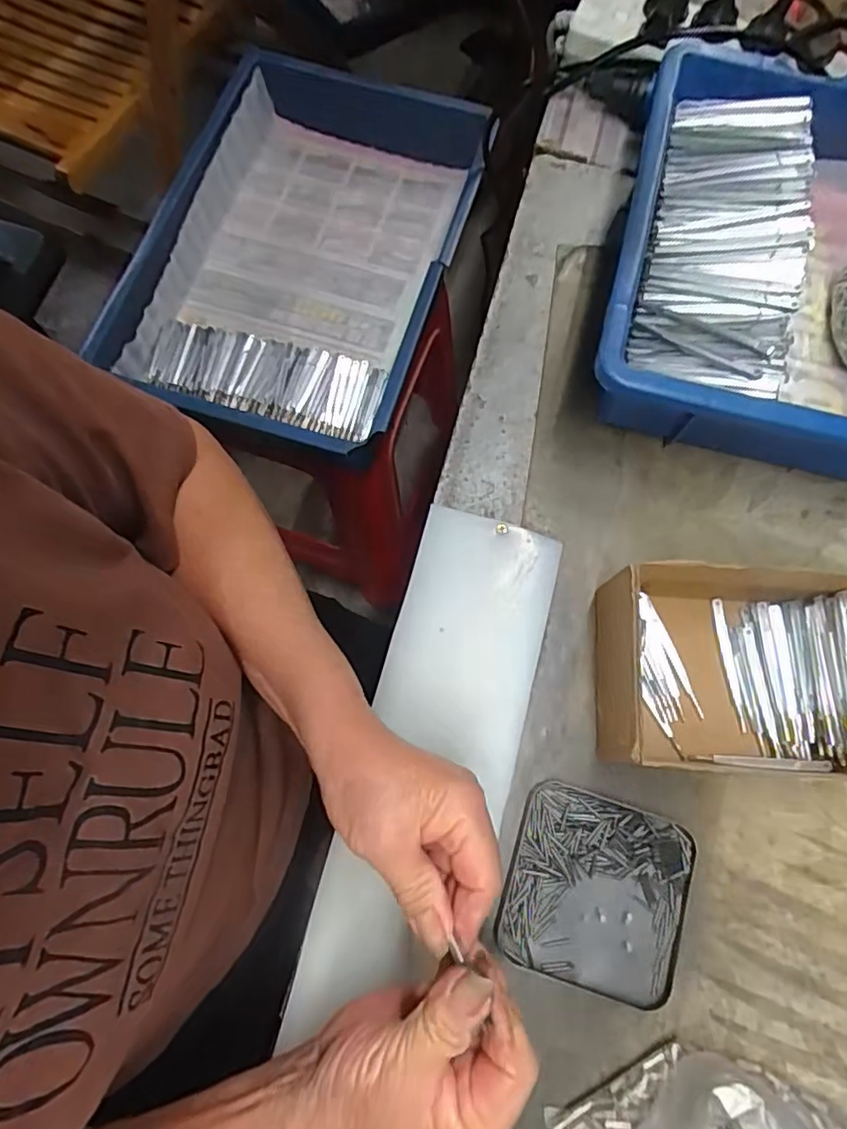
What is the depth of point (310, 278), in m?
0.558
